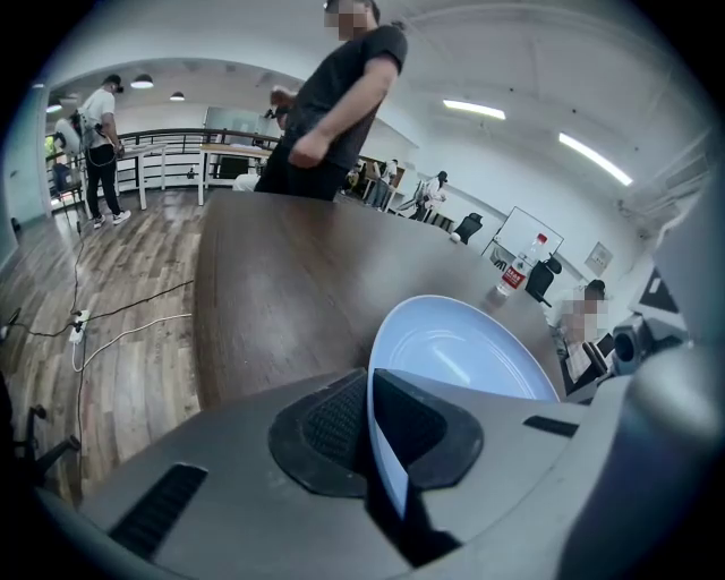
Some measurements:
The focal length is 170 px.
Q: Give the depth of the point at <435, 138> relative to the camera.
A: About 358.2 centimeters
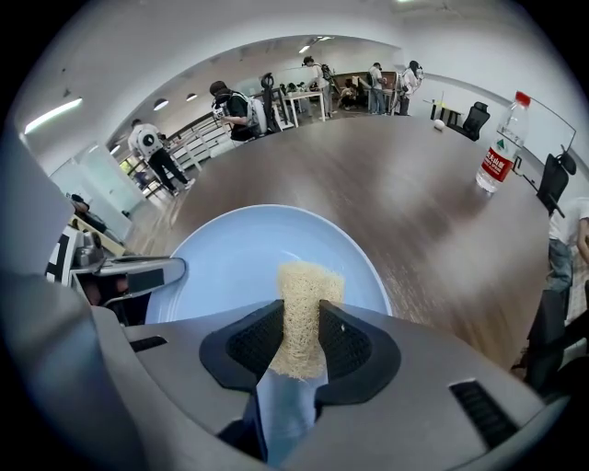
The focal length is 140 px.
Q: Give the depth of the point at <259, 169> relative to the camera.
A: About 30.0 centimeters
